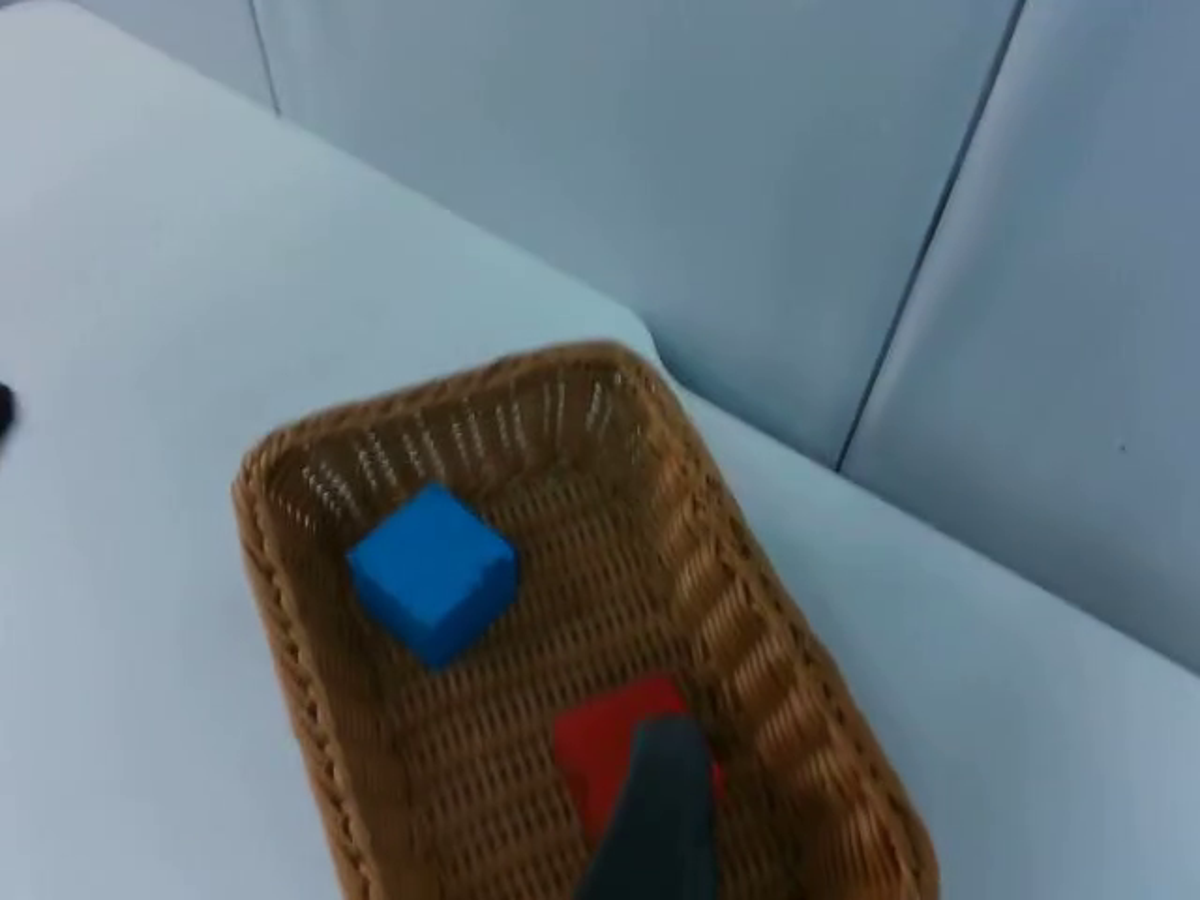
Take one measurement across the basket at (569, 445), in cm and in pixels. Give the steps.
Actual span ≈ 19.6 cm
Opposite edges: (303, 752), (794, 605)
Span in pixels = sqrt((794 - 303)^2 + (752 - 605)^2) = 513 px
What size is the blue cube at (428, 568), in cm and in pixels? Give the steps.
Actual span ≈ 6.5 cm
Opposite edges: (383, 523), (487, 626)
Span in pixels = sqrt((487 - 383)^2 + (626 - 523)^2) = 146 px
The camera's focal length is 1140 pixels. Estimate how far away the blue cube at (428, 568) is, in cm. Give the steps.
Depth = focal length * actual span / span in pixels = 1140 * 6.5 / 146 = 50.8 cm
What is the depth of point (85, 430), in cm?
57.4
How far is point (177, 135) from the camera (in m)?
0.694
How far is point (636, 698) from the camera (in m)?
0.435
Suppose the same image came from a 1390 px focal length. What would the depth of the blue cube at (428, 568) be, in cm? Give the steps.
Depth = focal length * actual span / span in pixels = 1390 * 6.5 / 146 = 61.9 cm
